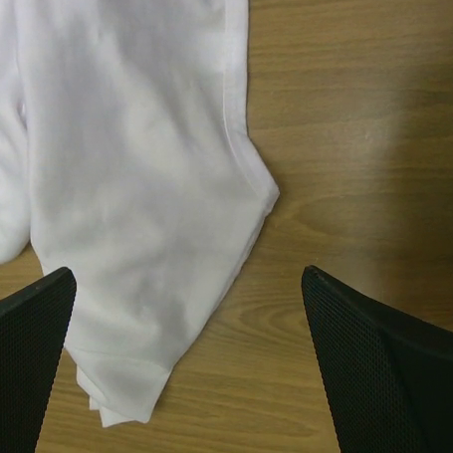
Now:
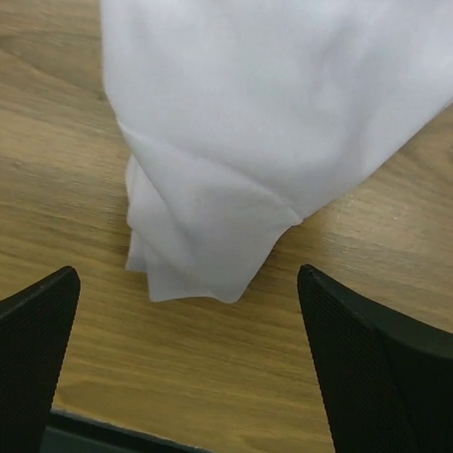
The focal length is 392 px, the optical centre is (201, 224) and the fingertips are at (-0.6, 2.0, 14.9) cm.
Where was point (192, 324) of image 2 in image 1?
[137, 439]
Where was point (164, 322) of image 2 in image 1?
[121, 440]
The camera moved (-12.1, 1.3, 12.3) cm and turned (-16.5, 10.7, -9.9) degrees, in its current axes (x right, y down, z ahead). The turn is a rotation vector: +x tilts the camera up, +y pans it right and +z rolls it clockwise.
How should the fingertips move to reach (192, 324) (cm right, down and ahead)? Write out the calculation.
Match in image 1: (137, 439)
Lens distortion: small
Without the rotation = (137, 439) rotated by (16.5, -10.7, 9.9) degrees = (44, 298)
Disparity in x = 44 - 192 = -148 px
Pixels from centre = 44 - 201 = -157 px
Depth = (focal length × move right - pixels from centre × move ahead) / disparity = (392 × (-12.1) - (-157) × 12.3) / (-148) = (-4743.2 - (-1931.1)) / (-148) = -2812.1 / (-148) = 19.0 cm
Right of the camera = (x - centre x) × depth / focal length = (192 - 201) × 19.0 / 392 = -0.4 cm
Down from the camera = (y - centre y) × depth / focal length = (324 - 224) × 19.0 / 392 = 4.8 cm
From the fingertips = (right, down, depth) - fingertips = (-0.4, 4.8, 19.0) - (-0.6, 2.0, 14.9) = (0.2, 2.8, 4.1) cm
Between the fingers? no
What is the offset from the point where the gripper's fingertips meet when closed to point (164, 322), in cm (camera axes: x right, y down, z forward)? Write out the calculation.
Match in image 1: (121, 440)
Lens distortion: small
Without the rotation = (121, 440) rotated by (16.5, -10.7, 9.9) degrees = (28, 297)
Disparity in x = 28 - 164 = -136 px
Pixels from centre = 28 - 201 = -173 px
Depth = (focal length × move right - pixels from centre × move ahead) / disparity = (392 × (-12.1) - (-173) × 12.3) / (-136) = (-4743.2 - (-2127.9)) / (-136) = -2615.3 / (-136) = 19.2 cm
Right of the camera = (x - centre x) × depth / focal length = (164 - 201) × 19.2 / 392 = -1.8 cm
Down from the camera = (y - centre y) × depth / focal length = (322 - 224) × 19.2 / 392 = 4.8 cm
From the fingertips = (right, down, depth) - fingertips = (-1.8, 4.8, 19.2) - (-0.6, 2.0, 14.9) = (-1.2, 2.8, 4.3) cm
Between the fingers? no
